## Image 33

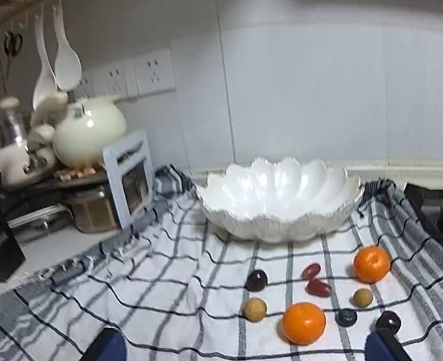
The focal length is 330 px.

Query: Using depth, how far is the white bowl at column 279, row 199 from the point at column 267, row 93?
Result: Approx. 22 cm.
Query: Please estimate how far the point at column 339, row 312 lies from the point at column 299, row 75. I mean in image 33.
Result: Approx. 48 cm.
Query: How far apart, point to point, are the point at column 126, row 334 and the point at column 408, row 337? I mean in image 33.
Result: Approx. 32 cm.
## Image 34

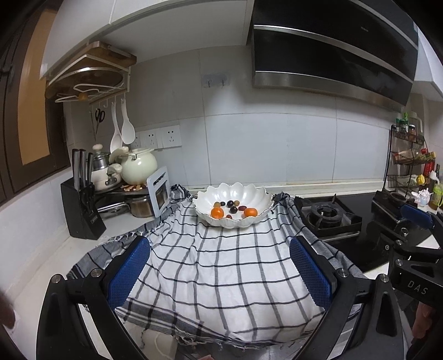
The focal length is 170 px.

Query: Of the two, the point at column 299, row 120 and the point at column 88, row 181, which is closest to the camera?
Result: The point at column 88, row 181.
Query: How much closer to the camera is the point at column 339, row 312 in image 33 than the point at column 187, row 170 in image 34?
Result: 43 cm.
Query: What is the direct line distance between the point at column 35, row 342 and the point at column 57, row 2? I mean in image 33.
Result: Approx. 63 cm.
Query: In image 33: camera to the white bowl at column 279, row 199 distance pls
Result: Approx. 63 cm.
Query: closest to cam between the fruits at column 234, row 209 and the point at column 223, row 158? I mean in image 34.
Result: The fruits at column 234, row 209.
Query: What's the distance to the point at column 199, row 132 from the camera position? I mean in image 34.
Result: Approx. 67 cm.
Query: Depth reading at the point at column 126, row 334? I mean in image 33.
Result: Approx. 34 cm.
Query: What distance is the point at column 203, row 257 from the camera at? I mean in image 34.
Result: Approx. 42 cm.
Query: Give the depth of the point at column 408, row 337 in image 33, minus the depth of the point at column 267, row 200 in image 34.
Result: -34 cm.
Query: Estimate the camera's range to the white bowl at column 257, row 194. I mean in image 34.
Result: Approx. 67 cm.
